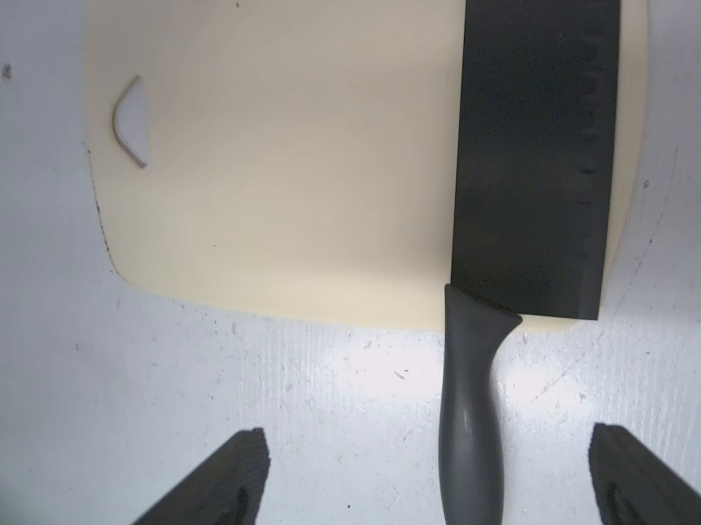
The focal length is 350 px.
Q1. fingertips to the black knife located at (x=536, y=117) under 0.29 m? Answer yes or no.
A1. Yes.

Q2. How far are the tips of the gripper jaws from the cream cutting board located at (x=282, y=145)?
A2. 0.137 m.

